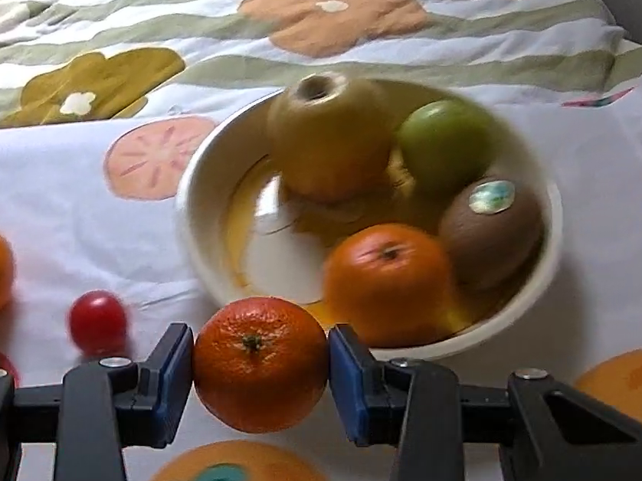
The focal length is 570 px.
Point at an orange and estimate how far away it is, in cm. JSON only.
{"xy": [263, 351], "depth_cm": 12.7}
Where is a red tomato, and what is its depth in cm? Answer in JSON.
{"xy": [96, 317], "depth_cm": 26.3}
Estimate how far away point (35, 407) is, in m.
0.089
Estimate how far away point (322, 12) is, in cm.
84.8
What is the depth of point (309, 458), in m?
0.228
